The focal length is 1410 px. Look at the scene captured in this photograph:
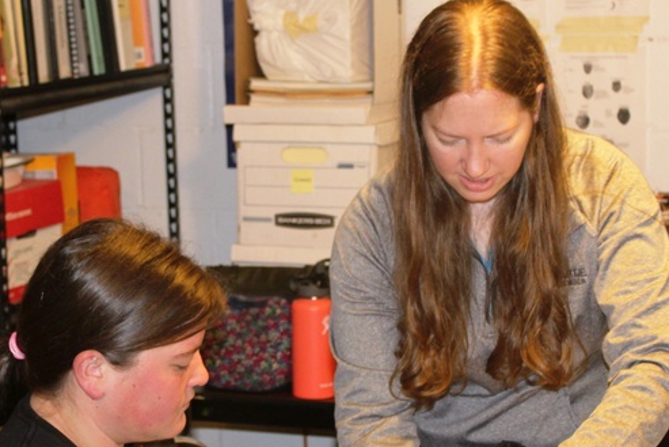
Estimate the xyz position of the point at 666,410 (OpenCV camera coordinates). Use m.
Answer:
(0.40, 0.23, 1.73)

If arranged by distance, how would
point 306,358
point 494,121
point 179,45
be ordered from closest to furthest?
point 494,121 < point 306,358 < point 179,45

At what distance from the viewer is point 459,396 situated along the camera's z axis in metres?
1.90

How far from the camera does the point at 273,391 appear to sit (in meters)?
2.88

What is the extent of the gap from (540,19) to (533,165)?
1.42 m

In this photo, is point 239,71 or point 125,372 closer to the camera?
point 125,372

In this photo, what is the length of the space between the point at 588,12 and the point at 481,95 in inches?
58.7

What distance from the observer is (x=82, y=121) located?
3.61 m

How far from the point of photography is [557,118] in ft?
6.14

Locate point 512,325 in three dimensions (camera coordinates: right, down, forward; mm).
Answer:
(229, 132, 1848)

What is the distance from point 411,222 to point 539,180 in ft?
0.56

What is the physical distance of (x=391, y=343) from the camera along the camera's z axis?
1882 millimetres

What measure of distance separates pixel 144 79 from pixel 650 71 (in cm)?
116

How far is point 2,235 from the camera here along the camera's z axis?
2.88m

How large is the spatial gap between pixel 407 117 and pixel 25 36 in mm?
1340

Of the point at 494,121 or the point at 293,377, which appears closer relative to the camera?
the point at 494,121

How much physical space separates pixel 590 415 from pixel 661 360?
4.4 inches

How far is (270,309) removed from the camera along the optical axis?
2.86m

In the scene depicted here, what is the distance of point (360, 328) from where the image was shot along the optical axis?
1.88 m

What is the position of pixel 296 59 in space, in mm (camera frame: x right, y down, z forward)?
(-84, -357, 3114)

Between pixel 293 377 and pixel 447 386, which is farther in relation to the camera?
pixel 293 377

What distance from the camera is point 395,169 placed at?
190 centimetres

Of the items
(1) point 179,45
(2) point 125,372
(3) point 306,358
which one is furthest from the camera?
(1) point 179,45
